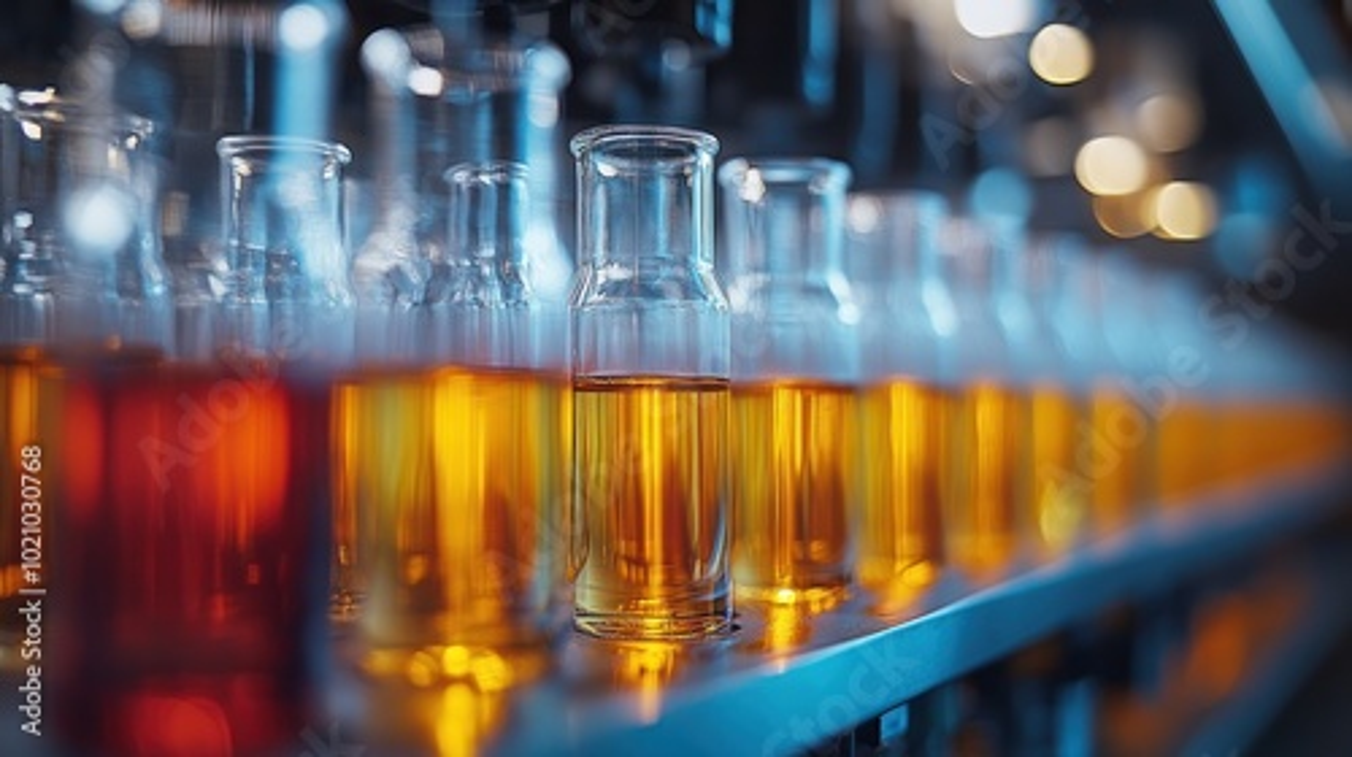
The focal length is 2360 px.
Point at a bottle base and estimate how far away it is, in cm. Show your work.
Pixel: (653, 625)
Edge pixels: (574, 625), (731, 628)
Apparent size = sqrt((731 - 574)^2 + (628 - 625)^2) = 157 px
True size ≈ 2.0 cm
Depth = focal length * true size / apparent size = 2360 * 2.0 / 157 = 30.1 cm
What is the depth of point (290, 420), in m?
0.259
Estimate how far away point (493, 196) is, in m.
0.295
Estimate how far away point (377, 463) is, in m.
0.284
